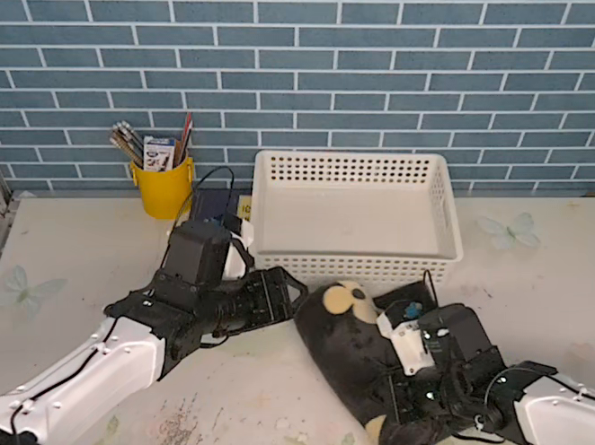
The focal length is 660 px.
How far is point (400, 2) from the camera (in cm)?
97.9
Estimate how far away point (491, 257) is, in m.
1.148
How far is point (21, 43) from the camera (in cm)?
102.6
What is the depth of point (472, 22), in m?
0.997
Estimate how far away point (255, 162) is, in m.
1.178
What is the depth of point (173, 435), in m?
0.932
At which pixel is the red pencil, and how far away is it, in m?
(188, 125), 1.129 m
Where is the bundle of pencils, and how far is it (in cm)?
(121, 135), 107.4 cm
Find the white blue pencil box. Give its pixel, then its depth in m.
(159, 152), 1.071 m
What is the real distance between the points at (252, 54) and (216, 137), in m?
0.180
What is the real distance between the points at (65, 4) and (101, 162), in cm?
31.6
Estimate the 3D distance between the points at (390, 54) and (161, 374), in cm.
66.1
